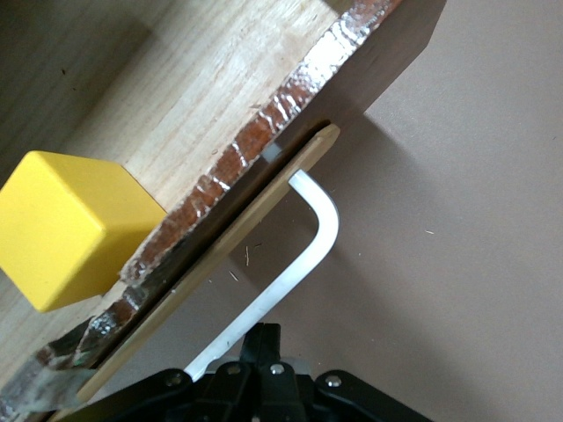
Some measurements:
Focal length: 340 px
Give a pixel on the white handle, and its distance along the optical axis in meters. -> (326, 224), 0.118m
Estimate how far from the lens the spot at pixel (380, 270) is. [meters] -> 0.274
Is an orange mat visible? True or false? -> False.
